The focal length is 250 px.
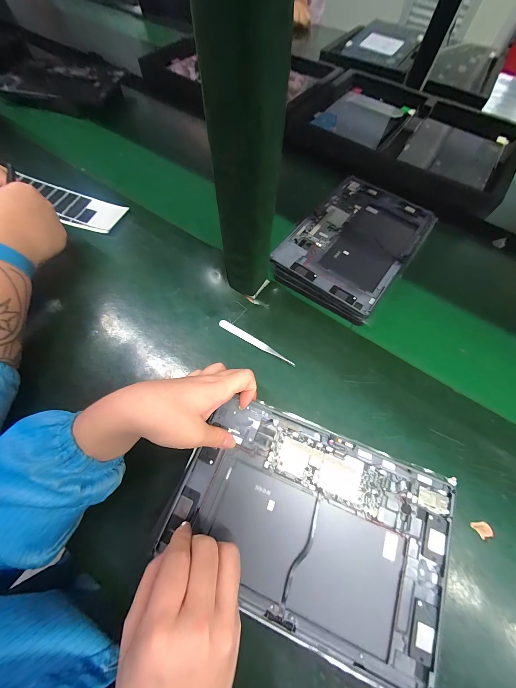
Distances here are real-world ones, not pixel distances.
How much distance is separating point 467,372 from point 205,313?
0.363m

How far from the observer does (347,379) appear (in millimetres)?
308

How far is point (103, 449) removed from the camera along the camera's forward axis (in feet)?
0.679

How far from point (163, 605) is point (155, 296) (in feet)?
1.041

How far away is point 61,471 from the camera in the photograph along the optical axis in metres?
0.197

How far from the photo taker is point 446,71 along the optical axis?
650 millimetres

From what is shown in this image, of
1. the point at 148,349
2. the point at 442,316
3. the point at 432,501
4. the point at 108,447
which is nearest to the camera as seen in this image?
the point at 108,447

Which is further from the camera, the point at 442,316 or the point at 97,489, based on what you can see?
the point at 442,316

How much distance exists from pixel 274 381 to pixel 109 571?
24.7 centimetres

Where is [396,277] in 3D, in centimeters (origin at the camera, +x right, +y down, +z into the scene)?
(19.7, -9.5, 35.4)

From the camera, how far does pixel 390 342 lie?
33.4 centimetres

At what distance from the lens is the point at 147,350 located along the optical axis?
32.6cm

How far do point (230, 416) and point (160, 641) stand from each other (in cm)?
16.1

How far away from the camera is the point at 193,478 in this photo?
0.253 m

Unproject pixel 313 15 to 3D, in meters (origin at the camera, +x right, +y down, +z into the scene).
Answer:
(0.202, -1.199, 0.912)

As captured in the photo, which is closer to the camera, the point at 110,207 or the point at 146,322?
the point at 146,322

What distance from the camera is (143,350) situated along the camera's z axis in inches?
12.86

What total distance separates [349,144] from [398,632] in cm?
73.9

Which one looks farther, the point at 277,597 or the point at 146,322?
the point at 146,322

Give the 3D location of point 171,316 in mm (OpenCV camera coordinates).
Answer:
(-120, -37, 344)

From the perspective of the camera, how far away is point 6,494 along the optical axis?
188 millimetres

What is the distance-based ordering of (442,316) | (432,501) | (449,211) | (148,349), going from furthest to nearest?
(449,211) → (442,316) → (148,349) → (432,501)

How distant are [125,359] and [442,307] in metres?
0.451
